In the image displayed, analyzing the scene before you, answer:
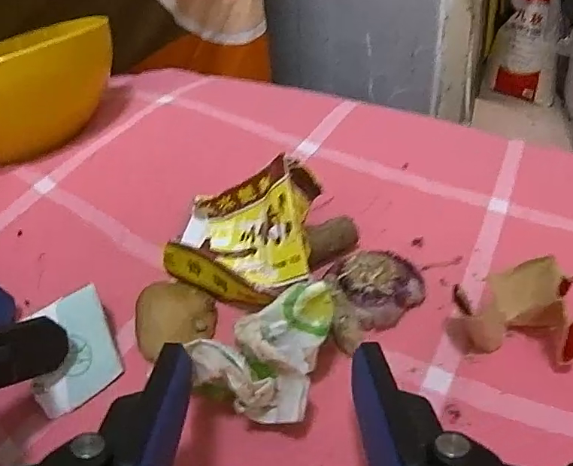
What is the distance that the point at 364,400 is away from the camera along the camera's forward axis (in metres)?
0.109

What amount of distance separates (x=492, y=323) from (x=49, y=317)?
5.86 inches

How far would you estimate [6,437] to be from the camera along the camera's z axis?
12.2cm

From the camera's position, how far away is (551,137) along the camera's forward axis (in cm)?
116.7

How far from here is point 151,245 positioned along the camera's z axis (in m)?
0.196

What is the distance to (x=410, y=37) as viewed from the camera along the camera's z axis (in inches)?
23.04

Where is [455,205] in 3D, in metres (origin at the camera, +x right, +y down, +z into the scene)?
(0.080, -0.013, 0.207)

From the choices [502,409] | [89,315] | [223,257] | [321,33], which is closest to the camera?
[502,409]

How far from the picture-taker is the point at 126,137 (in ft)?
0.833

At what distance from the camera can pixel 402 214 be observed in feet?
0.674

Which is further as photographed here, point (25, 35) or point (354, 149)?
point (25, 35)

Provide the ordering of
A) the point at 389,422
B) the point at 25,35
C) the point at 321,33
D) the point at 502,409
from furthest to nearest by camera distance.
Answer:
the point at 321,33 > the point at 25,35 > the point at 502,409 > the point at 389,422

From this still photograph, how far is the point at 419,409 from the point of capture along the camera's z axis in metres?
0.092

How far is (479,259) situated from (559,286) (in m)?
0.047

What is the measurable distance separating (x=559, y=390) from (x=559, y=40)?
4.873 ft

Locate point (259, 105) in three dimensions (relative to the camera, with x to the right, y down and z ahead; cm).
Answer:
(-1.7, -8.0, 28.2)

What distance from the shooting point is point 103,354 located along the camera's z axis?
14.5cm

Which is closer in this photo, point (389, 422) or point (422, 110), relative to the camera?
point (389, 422)

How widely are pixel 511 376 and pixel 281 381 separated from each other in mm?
79

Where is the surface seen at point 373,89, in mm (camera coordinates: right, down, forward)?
(131, -215, 662)

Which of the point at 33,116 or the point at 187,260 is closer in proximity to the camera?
the point at 187,260

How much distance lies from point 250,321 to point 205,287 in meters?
0.039

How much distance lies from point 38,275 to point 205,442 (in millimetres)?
109
